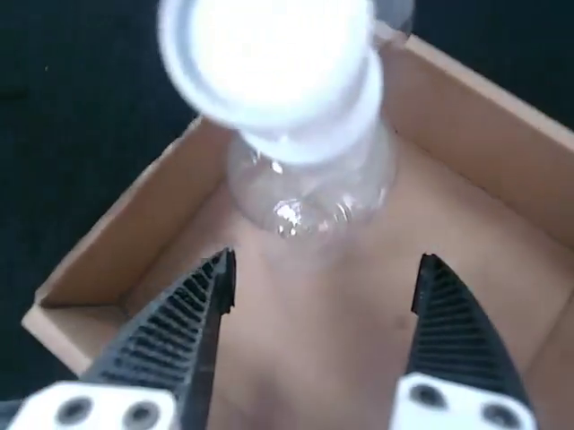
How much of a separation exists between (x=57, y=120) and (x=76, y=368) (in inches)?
5.59

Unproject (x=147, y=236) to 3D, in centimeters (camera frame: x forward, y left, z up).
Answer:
(15.9, 5.3, -1.0)

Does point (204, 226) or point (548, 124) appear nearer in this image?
point (548, 124)

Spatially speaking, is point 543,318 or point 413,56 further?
point 543,318

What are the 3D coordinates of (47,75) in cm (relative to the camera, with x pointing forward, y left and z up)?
(22.0, 12.7, 7.3)

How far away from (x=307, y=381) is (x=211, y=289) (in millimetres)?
87

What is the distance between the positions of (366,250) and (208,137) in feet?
0.276

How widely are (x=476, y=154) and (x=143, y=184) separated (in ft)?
0.432

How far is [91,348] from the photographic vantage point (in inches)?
5.09

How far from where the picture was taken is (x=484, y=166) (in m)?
0.172

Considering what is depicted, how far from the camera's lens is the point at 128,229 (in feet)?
0.474

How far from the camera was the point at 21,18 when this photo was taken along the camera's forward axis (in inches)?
8.97

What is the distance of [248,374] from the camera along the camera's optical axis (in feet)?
0.553

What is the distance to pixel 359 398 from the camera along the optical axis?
0.165m

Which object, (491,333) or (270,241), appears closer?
(491,333)

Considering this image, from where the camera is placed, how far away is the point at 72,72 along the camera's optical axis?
0.220m

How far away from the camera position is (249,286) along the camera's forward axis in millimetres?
179

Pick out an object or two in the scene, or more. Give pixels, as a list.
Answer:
- capped bottle (306,179)
